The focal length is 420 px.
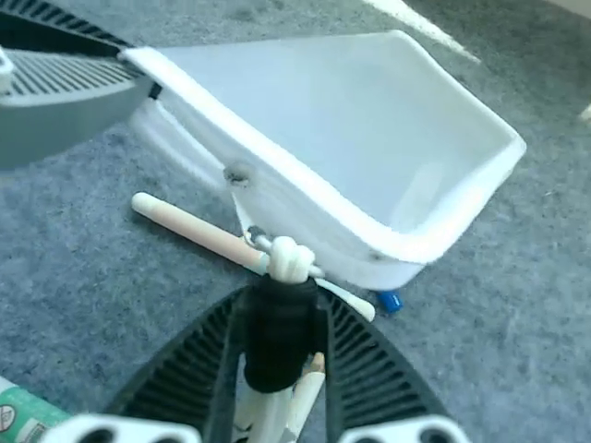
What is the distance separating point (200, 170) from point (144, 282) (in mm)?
85

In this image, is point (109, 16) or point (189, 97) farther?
point (109, 16)

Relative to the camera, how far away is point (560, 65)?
324 mm

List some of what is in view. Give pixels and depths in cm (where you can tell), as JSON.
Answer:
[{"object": "white mesh pouch", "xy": [351, 149]}, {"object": "white knot", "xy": [287, 259], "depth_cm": 12.0}, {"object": "green-and-white glue stick", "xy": [18, 420], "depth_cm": 15.4}, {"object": "cream pen", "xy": [195, 226], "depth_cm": 21.7}]

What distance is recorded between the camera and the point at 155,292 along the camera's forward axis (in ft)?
0.671

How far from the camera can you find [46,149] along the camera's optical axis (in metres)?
0.110

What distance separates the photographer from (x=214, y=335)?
0.103 metres

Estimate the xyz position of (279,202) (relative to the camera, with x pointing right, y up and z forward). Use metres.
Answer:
(-0.009, 0.006, 0.139)

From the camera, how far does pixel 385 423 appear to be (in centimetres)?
7.7

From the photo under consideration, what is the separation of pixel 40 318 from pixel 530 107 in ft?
1.066

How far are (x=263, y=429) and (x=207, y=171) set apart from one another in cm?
8.8

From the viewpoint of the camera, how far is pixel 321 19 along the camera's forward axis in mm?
330

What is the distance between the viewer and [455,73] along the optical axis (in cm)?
30.9

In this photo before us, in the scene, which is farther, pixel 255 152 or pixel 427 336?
pixel 427 336

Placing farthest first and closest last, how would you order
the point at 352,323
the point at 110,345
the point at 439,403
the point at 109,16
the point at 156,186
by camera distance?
the point at 109,16 > the point at 156,186 > the point at 110,345 > the point at 352,323 > the point at 439,403

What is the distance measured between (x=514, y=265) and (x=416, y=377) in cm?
16.5

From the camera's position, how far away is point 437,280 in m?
0.219

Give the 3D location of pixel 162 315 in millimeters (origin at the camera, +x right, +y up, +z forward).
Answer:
(-69, -44, 199)
